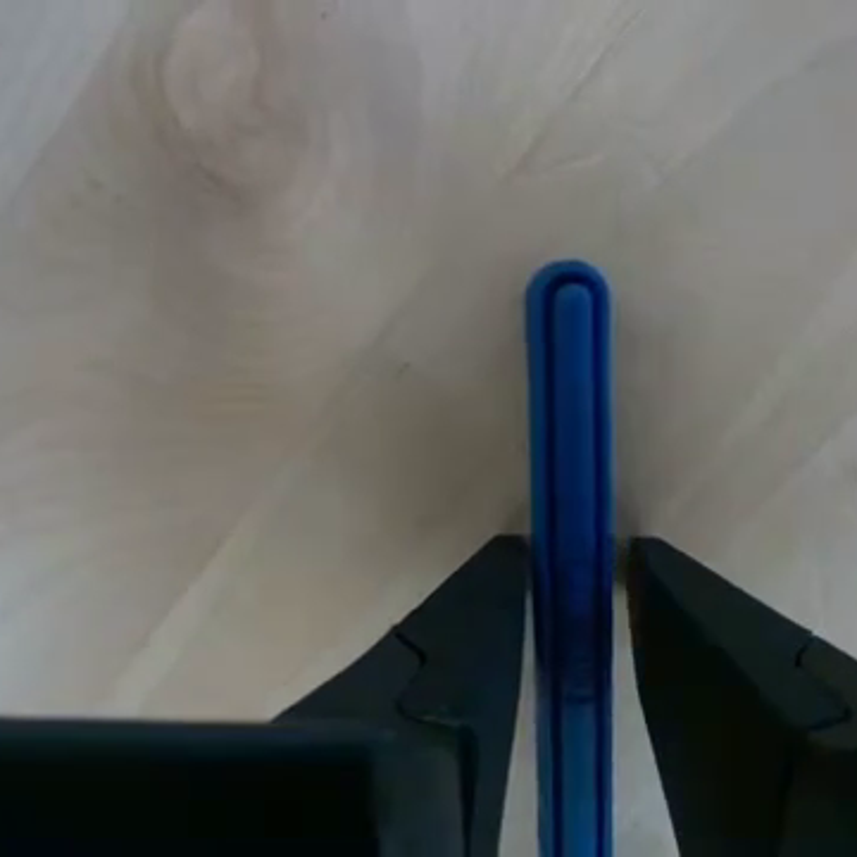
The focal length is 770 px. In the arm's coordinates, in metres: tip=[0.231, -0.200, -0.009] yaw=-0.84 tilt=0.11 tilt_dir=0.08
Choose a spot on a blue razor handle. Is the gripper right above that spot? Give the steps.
Blue razor handle: at (567, 477)
Going straight down, the gripper lands at: (571, 570)
Offset right in the image ≈ -0.002 m
Offset up in the image ≈ 0.016 m
Image right, in the arm's axes = (cos(yaw), sin(yaw)) = (cos(-0.84), sin(-0.84)) = (0.667, -0.745)
Image up, in the arm's axes = (-sin(yaw), cos(yaw)) = (0.745, 0.667)
Move = offset right · image right + offset up · image up = -0.002 · (0.667, -0.745) + 0.016 · (0.745, 0.667) = (0.011, 0.012) m
Target = tip + move = (0.231, -0.200) + (0.011, 0.012) = (0.242, -0.188) m
Distance to move = √(0.011² + 0.012²) = 0.016 m
Lined up (within 0.02 m)? 0.016 < 0.02, so yes
